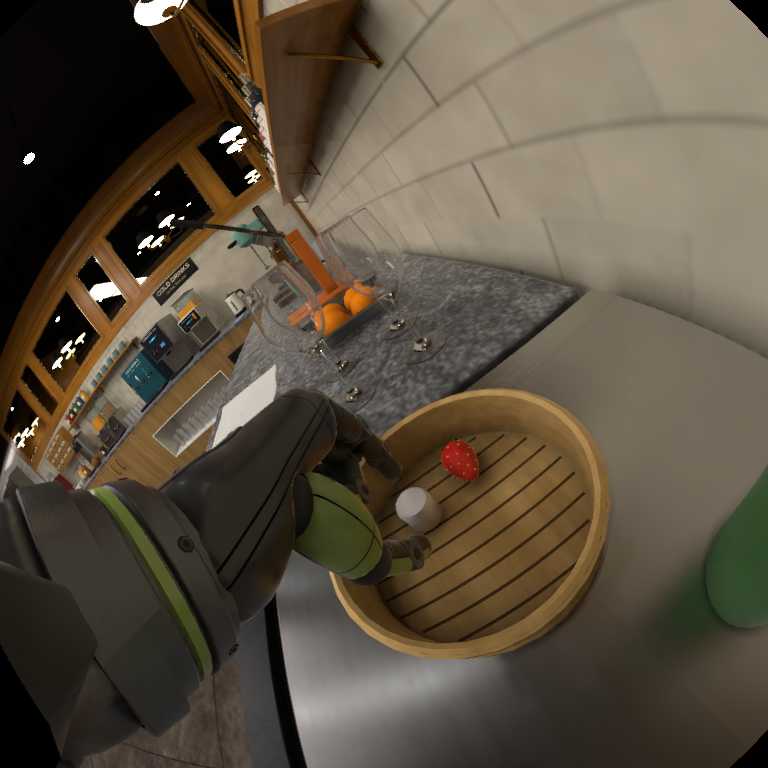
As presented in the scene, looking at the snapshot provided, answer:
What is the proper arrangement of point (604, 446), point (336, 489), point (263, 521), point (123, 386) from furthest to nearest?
1. point (123, 386)
2. point (604, 446)
3. point (336, 489)
4. point (263, 521)

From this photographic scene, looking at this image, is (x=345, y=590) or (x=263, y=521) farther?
(x=345, y=590)

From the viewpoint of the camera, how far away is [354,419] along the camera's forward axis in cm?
16.8

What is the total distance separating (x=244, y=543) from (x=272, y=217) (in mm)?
3295

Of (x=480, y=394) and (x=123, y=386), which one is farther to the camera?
(x=123, y=386)

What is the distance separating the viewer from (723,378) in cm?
13.3

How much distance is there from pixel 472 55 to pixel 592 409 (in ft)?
1.281

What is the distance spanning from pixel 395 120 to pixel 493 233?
283 millimetres

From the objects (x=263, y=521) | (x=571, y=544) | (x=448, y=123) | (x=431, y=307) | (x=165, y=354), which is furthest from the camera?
(x=165, y=354)

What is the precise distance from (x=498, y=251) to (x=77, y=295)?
4.124 m

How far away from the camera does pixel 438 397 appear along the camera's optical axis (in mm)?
344

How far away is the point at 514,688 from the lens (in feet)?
0.319

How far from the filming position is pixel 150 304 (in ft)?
8.560

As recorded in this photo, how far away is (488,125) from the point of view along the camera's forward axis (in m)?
0.281

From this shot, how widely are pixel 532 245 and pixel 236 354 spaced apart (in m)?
2.568

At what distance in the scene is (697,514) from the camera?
10.2cm

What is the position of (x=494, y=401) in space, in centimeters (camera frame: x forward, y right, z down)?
(20.6, 7.6, 1.2)

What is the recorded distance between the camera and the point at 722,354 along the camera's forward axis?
14.2cm

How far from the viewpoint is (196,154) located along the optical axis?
2.093 m

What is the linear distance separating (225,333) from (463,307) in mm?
2403

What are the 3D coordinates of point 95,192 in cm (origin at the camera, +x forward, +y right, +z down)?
(183.9, -310.1, -205.8)

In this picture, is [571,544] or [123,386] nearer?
[571,544]

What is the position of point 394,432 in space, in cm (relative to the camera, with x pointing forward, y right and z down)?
(23.0, 0.8, 3.6)
